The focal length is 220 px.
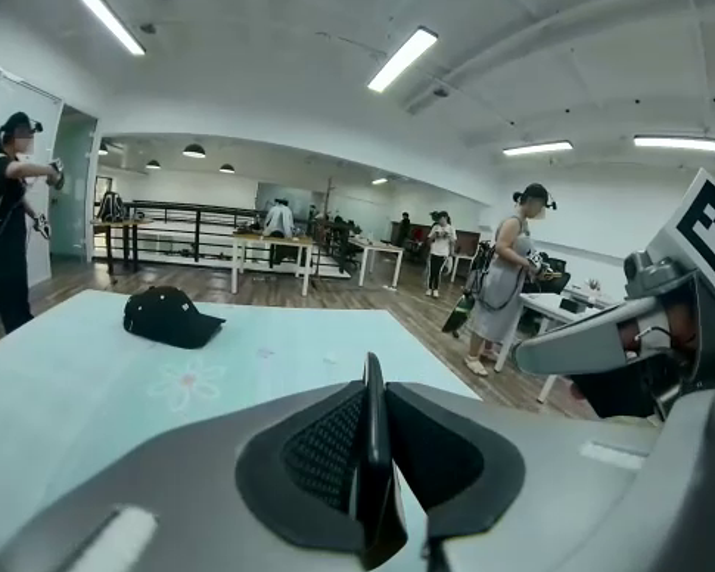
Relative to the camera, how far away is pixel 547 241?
362.1 cm

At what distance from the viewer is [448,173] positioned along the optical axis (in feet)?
13.697

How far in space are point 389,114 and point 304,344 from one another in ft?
14.520

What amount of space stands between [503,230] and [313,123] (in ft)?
11.058

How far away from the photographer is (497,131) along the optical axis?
3.240 meters

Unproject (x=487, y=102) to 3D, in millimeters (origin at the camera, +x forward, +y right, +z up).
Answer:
(2554, 2030, 2951)

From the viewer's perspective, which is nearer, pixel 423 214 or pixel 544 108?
pixel 544 108

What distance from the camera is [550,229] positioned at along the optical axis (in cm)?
353.8

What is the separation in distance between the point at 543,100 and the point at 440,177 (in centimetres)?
241.0

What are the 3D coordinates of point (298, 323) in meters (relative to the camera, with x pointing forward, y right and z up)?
(0.683, -0.184, -0.118)

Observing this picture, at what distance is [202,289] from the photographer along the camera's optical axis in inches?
98.67

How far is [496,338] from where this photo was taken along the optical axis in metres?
1.596

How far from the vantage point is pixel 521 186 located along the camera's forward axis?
159.27 inches

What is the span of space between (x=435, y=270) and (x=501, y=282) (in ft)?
7.287

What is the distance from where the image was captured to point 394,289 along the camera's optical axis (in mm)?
3865

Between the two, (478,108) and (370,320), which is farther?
(478,108)

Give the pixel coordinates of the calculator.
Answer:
(372,456)

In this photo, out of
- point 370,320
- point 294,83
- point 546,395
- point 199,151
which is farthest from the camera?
point 199,151
